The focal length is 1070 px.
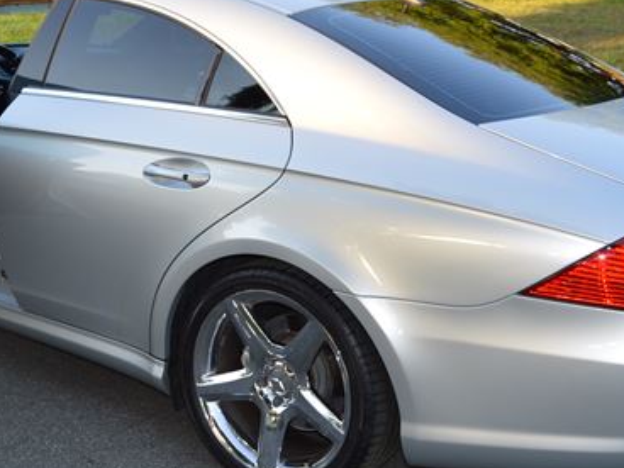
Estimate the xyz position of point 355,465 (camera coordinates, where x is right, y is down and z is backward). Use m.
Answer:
(0.13, 0.68, -3.15)

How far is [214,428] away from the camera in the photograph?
346 centimetres

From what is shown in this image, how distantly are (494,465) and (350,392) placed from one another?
0.45 metres

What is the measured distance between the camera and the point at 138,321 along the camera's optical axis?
353cm

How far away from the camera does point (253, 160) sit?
3216 millimetres

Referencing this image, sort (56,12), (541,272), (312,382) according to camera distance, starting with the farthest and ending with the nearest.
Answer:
(56,12)
(312,382)
(541,272)

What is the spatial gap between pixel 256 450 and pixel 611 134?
1467 millimetres

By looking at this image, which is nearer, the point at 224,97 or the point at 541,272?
the point at 541,272

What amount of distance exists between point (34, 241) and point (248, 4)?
1131 millimetres

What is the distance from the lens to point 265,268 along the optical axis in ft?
10.5

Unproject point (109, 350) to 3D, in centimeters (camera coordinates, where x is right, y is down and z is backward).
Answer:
(-70, 40, -366)

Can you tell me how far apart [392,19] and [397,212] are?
3.45ft

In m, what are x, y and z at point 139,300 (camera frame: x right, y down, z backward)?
(-0.57, 0.22, -3.50)

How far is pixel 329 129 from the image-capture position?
10.4 ft

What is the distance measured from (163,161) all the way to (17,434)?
3.77 feet

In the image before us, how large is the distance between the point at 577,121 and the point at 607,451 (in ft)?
3.35

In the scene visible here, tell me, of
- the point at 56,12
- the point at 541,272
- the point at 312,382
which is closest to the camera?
the point at 541,272

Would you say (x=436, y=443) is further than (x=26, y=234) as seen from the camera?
No

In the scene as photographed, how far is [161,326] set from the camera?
137 inches

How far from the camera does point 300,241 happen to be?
121 inches

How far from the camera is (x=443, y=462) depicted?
9.89ft

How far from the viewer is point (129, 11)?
3738 millimetres
